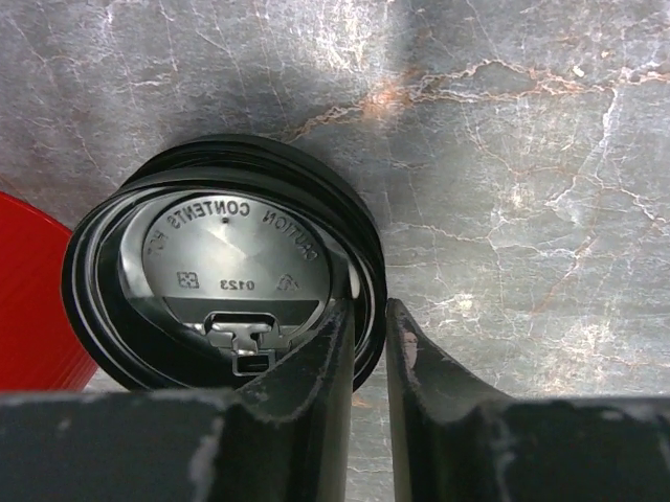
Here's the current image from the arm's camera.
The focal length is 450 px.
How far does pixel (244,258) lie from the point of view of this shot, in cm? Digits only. 13.8
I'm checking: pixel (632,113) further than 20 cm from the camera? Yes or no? No
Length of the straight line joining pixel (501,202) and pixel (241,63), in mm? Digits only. 90
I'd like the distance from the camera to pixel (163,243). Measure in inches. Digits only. 5.5
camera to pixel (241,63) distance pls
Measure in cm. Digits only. 13.2
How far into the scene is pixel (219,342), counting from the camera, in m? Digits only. 0.154
